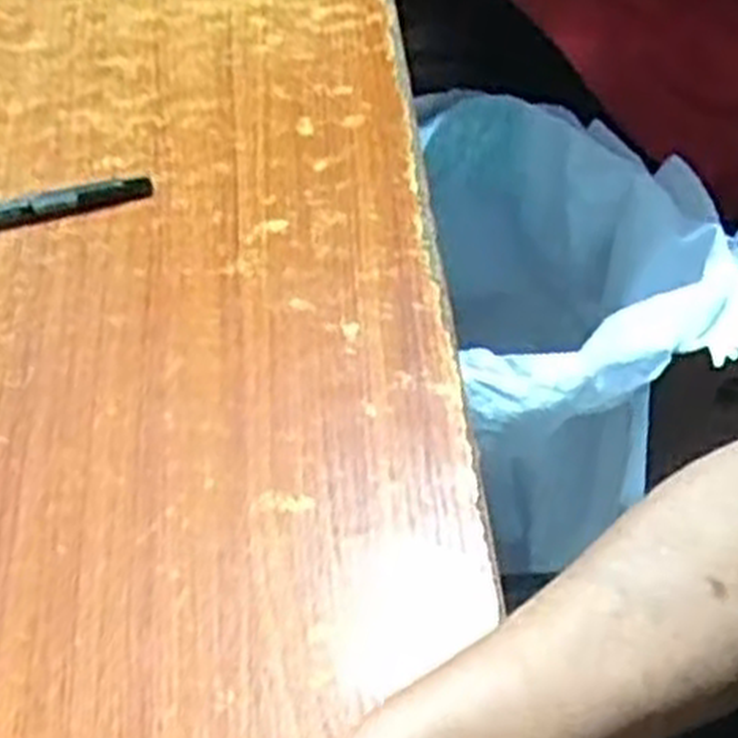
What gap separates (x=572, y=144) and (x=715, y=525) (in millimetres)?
459

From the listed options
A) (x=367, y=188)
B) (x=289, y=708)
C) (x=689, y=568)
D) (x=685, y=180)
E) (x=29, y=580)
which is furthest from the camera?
(x=685, y=180)

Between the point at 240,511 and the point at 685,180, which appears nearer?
the point at 240,511

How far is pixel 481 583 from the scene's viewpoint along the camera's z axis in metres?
0.371

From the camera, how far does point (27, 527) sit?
41.5cm

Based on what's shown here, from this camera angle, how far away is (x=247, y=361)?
1.510ft

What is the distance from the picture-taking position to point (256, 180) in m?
0.539

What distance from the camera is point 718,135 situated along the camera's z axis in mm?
814

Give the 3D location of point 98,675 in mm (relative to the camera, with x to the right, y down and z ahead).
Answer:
(-91, 104, 368)

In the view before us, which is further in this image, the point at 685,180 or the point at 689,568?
the point at 685,180

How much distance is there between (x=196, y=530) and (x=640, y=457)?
471 millimetres

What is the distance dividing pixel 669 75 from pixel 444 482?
1.741ft

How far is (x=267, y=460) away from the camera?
420 mm

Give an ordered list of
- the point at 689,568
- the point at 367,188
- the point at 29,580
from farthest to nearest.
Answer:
the point at 367,188
the point at 29,580
the point at 689,568

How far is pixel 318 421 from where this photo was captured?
16.98 inches

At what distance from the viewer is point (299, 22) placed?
632 millimetres

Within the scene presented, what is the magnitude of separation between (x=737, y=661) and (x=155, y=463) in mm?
230

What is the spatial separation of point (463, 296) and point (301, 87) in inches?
12.58

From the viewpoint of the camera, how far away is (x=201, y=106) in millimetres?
584

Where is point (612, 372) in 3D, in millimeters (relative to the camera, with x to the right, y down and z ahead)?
(135, 2, 597)

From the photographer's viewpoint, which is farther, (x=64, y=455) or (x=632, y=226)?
(x=632, y=226)

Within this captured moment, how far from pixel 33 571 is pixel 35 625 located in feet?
0.075

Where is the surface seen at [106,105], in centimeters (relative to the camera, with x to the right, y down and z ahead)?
(-13.1, -13.1, 59.2)
